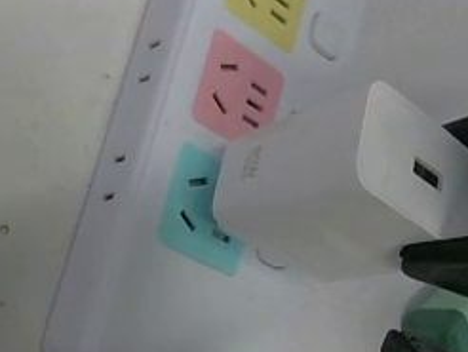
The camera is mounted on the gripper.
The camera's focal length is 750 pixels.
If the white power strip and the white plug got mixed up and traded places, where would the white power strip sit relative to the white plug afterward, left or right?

right

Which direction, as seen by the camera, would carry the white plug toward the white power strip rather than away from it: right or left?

left

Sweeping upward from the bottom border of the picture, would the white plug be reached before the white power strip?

no

